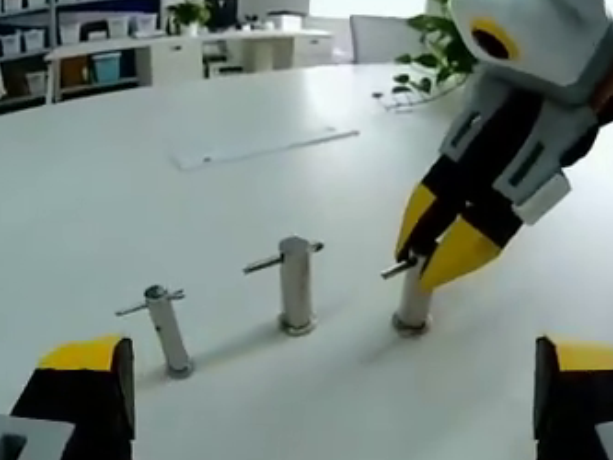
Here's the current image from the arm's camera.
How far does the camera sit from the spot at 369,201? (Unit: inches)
About 16.5 in

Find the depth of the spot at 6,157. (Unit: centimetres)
About 50.4 cm

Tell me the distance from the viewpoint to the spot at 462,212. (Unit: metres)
About 0.196 m

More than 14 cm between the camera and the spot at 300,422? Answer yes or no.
Yes

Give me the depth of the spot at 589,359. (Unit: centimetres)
About 8.3 cm

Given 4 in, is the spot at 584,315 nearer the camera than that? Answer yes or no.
No

